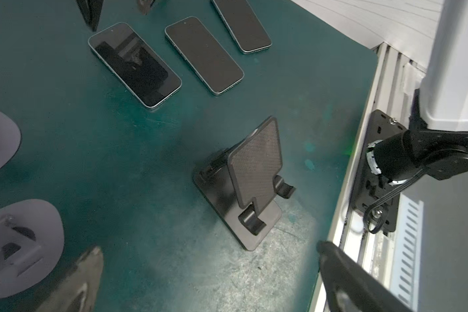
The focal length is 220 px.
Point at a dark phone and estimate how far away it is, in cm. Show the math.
Position in the image: (197, 45)
Opposite edges: (177, 22), (231, 86)
Size in the image = √((231 - 177)² + (86 - 22)²) = 84 px
True size ≈ 14.5 cm
Distance from the camera = focal length × true size / size in the image = 220 × 14.5 / 84 = 38.0 cm
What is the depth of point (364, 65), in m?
0.469
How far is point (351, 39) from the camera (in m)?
0.492
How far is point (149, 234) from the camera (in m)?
0.259
